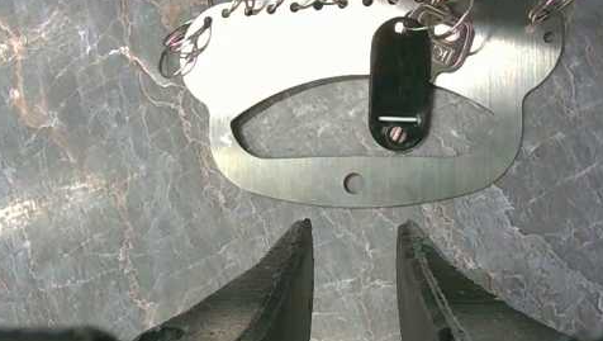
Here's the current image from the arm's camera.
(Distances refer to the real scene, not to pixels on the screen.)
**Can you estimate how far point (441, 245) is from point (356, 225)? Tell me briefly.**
Around 3.3 centimetres.

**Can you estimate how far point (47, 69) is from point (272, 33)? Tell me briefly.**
Around 12.0 centimetres.

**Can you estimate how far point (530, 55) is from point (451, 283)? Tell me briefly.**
Around 12.2 centimetres.

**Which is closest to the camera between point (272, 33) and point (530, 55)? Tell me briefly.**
The closer one is point (530, 55).

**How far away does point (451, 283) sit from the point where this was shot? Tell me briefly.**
Depth: 9.7 centimetres.

